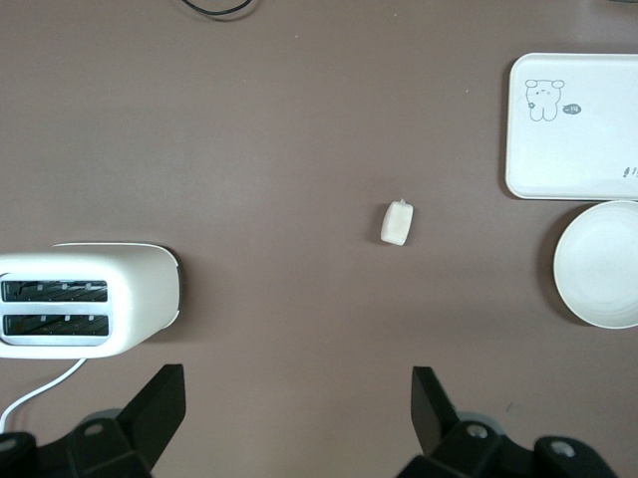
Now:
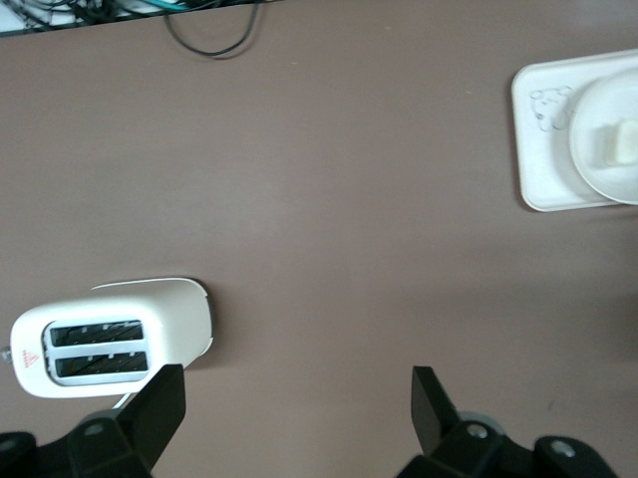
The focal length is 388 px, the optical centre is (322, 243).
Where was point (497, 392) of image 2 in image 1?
[461, 391]
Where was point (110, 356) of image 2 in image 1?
[66, 317]
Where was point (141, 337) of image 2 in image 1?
[103, 299]
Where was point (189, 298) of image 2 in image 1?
[161, 267]
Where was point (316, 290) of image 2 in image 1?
[293, 272]
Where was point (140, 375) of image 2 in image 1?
[98, 340]
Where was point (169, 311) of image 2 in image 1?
[139, 278]
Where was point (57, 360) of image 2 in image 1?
[5, 317]
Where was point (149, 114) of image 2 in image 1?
[135, 67]
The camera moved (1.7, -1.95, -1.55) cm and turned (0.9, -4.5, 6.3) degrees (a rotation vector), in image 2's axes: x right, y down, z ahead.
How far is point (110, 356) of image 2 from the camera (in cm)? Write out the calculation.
Same point in image 1: (66, 317)
Lens distortion: small
Without the rotation = (66, 317) rotated by (-0.9, 4.5, -6.3) degrees = (116, 345)
Disparity in y = 345 − 356 = -11 px
Pixels from centre = 345 − 243 = 102 px
Depth = (focal length × move down − pixels from centre × move ahead) ÷ disparity = (388 × (-1.95) − 102 × (-1.55)) ÷ (-11) = (-756.6 − (-158.1)) ÷ (-11) = -598.5 ÷ (-11) = 54.4 cm
